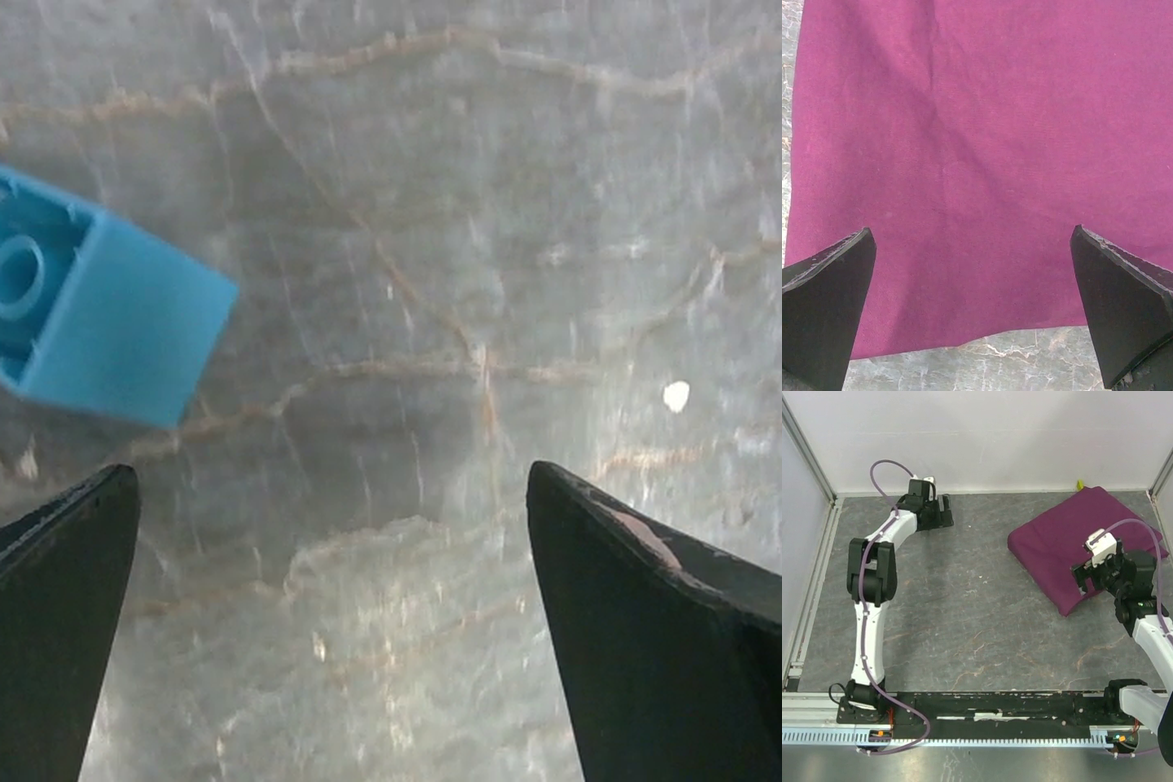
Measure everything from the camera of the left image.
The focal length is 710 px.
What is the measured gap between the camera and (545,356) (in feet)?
0.575

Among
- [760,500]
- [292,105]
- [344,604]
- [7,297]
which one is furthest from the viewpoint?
[760,500]

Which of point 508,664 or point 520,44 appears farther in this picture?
point 508,664

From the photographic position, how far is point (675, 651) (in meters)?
0.087

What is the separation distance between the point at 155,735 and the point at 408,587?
0.068 metres

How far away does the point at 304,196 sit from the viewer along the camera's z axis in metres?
0.152

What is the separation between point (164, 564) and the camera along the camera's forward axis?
0.154m

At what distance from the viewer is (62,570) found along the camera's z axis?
10.5cm

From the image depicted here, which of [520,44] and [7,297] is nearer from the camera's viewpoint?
[7,297]

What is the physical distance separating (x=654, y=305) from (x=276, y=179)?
9.9 cm

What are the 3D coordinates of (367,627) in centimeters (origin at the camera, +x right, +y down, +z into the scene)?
(-0.6, 5.8, 17.1)

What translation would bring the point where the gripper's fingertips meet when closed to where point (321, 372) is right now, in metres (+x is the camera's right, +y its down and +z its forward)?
(-0.003, -0.023, 0.010)

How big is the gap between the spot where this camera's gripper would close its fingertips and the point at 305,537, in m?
0.022

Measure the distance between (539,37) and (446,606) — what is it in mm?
137

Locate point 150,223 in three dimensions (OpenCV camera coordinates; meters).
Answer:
(-0.050, -0.035, 0.143)

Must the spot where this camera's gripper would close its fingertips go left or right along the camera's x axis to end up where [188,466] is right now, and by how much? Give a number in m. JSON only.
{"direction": "left", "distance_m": 0.032}

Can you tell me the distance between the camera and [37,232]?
11.4 centimetres

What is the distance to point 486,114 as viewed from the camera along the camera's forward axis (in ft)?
0.531

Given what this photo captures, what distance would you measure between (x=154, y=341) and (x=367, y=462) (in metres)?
0.060

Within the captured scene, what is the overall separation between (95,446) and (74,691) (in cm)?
5.3

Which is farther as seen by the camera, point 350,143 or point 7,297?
point 350,143

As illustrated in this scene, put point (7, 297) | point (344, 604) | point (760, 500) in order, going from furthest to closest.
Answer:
1. point (760, 500)
2. point (344, 604)
3. point (7, 297)

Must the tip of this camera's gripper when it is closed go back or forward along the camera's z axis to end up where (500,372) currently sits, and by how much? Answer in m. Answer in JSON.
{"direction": "forward", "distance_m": 0.024}

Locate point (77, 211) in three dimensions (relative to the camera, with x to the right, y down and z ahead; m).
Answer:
(-0.049, -0.028, 0.107)

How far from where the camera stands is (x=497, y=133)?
6.43 inches

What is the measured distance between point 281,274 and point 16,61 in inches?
2.60

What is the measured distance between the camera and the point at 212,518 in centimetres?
15.6
